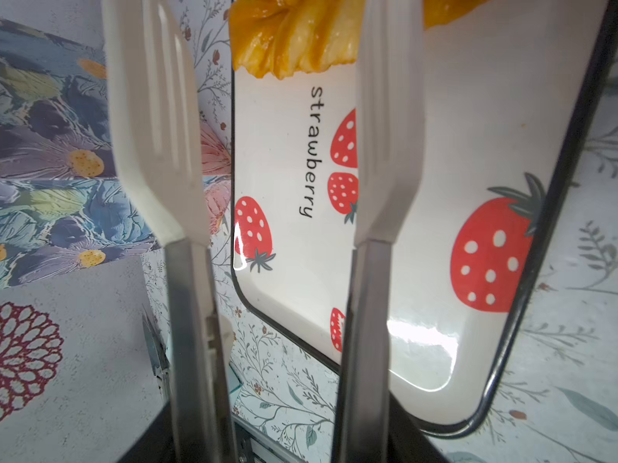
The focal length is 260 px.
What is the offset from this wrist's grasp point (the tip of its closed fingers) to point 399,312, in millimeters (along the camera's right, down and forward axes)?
(80, 11, 116)

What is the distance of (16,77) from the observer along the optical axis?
0.183 metres

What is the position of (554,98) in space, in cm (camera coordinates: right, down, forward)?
(12.1, -6.2, 14.1)

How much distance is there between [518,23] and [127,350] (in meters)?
0.832

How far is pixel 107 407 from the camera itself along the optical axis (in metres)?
0.576

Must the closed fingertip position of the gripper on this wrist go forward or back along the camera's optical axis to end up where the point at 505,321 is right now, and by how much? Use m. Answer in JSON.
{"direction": "forward", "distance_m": 0.067}

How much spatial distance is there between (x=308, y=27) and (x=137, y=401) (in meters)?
0.825

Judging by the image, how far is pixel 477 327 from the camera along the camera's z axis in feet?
0.584

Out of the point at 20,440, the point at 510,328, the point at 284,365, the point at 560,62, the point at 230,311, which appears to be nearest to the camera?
the point at 560,62

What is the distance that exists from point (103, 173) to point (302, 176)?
0.563 feet

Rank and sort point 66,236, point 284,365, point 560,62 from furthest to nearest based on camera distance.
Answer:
point 284,365 → point 66,236 → point 560,62

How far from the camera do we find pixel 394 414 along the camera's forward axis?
0.230 ft

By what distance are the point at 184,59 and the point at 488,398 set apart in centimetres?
22.7

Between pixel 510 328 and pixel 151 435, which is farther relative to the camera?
pixel 510 328

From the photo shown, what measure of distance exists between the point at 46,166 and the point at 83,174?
0.022m

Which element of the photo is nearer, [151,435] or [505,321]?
[151,435]

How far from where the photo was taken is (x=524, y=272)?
152mm

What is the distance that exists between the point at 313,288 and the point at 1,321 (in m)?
0.647

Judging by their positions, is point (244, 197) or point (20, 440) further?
point (20, 440)

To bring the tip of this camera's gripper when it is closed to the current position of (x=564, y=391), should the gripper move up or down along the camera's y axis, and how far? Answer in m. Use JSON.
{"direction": "down", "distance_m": 0.037}

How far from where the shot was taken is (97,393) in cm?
56.3

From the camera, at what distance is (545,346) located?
16.6 centimetres

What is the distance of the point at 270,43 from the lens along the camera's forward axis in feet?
0.652

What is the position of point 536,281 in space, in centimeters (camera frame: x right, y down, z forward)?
(12.9, 2.6, 16.3)

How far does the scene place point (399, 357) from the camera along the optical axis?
21.7 cm

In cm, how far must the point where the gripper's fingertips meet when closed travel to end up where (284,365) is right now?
24.8

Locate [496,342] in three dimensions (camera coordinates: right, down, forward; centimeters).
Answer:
(10.9, 6.1, 16.7)
